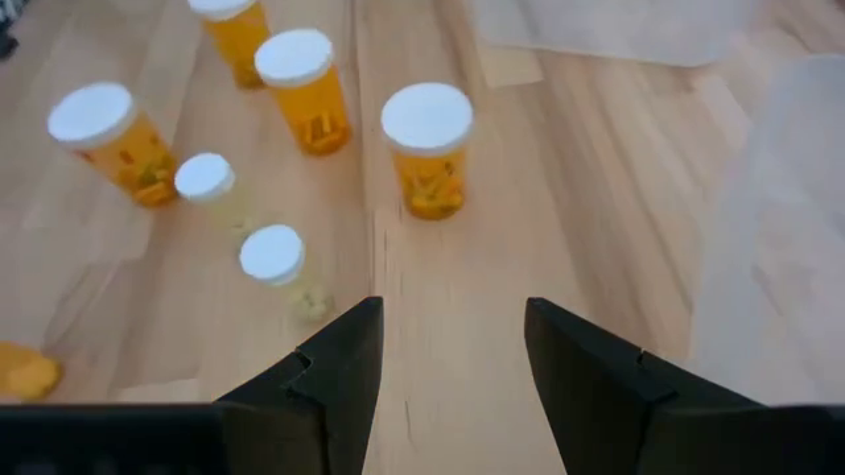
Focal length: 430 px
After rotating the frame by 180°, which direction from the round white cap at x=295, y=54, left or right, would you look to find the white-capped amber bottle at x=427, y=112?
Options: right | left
left

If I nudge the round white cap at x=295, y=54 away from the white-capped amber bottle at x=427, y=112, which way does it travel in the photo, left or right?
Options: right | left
left

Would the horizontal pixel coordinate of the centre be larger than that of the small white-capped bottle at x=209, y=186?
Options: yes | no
yes

